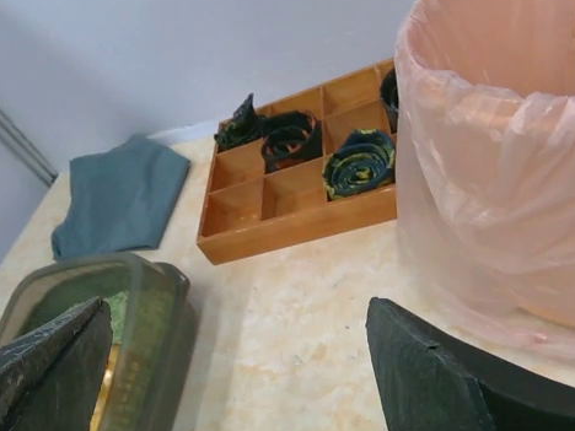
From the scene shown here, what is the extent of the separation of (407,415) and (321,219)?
0.453 m

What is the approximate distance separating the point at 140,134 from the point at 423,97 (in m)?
0.752

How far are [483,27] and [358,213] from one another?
0.757 ft

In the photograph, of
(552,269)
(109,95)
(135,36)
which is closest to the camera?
(552,269)

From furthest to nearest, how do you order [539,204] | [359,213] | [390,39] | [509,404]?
[390,39] > [359,213] > [539,204] > [509,404]

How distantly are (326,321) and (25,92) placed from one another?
77.5cm

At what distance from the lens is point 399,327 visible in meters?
0.120

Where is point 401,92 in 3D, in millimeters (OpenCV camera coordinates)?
(79, -85, 346)

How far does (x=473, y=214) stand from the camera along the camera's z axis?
0.304 metres

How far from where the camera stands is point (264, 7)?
2.327 ft

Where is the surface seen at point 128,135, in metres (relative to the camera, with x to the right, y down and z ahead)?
(-0.319, -0.160, 0.954)

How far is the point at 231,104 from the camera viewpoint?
0.853m

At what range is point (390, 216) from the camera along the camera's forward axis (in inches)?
22.02

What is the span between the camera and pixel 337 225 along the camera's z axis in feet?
1.873

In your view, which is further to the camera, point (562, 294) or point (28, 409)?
point (562, 294)

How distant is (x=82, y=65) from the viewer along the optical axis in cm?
84.4

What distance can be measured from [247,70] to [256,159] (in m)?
0.172

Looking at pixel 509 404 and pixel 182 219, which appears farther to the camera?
pixel 182 219

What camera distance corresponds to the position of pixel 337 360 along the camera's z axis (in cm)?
46.9

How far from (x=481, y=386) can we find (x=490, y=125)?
0.682ft

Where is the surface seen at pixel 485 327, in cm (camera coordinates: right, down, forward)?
(16.3, 9.3, 40.4)

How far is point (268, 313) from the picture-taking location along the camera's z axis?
21.32 inches

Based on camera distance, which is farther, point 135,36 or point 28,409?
point 135,36
